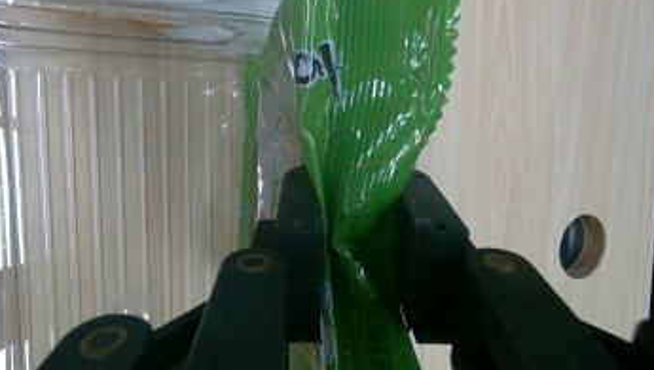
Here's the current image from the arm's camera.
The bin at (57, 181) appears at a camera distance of 0.182 m.
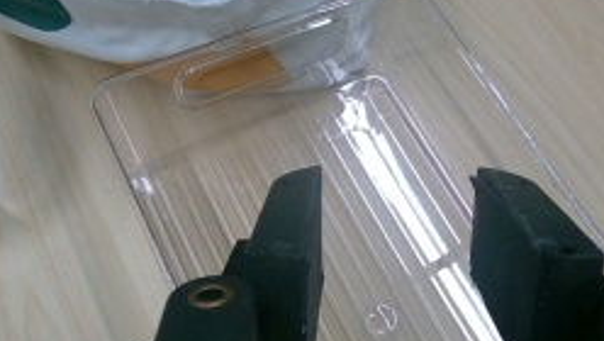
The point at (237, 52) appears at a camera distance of 0.260 m.
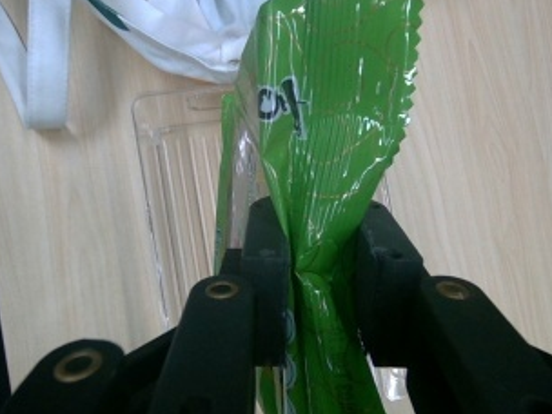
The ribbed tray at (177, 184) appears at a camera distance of 0.315 m.
